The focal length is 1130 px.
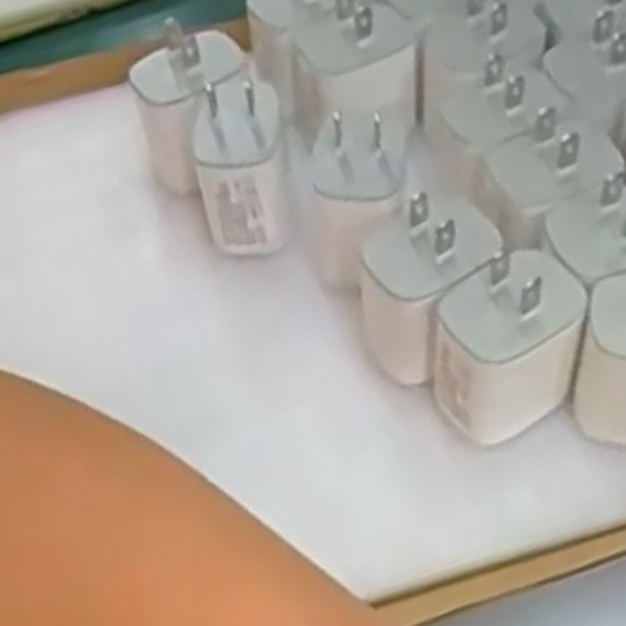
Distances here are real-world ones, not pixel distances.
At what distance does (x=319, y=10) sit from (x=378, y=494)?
178mm

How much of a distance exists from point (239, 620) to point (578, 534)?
0.394 ft

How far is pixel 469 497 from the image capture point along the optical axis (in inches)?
13.57

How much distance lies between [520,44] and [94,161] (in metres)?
0.170

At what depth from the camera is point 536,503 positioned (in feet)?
1.128

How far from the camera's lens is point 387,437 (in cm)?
35.7

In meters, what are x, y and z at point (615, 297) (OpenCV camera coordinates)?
(0.086, -0.005, 0.325)

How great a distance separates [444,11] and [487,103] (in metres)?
0.051

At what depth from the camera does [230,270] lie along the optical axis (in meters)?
0.401

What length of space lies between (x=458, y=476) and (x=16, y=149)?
221mm

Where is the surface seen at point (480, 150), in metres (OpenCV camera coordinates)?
(0.055, -0.054, 0.371)

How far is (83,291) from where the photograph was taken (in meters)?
0.415

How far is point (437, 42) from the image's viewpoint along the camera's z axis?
15.80 inches

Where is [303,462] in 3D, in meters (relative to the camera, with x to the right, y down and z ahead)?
(-0.003, 0.046, 0.356)

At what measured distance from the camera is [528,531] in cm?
34.0

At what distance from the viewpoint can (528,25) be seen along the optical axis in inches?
15.59

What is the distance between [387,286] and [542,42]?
12.1 centimetres

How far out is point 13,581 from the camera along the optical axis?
0.890 ft
